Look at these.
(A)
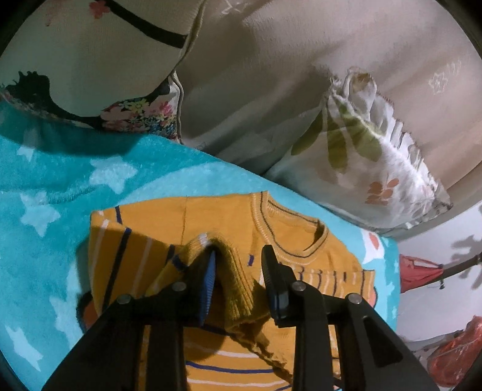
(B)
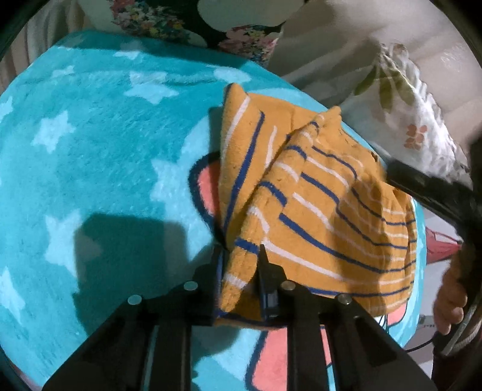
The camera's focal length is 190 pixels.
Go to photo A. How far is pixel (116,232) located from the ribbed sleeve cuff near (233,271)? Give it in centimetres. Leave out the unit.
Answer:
9.8
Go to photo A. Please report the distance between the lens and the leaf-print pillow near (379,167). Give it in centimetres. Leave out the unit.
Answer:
20.2
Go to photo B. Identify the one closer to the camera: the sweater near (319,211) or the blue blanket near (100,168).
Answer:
blue blanket
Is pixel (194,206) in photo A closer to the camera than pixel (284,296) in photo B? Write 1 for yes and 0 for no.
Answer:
0
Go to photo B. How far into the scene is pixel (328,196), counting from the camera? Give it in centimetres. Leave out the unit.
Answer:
17.6
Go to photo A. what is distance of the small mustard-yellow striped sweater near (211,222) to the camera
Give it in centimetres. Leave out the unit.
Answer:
19.7
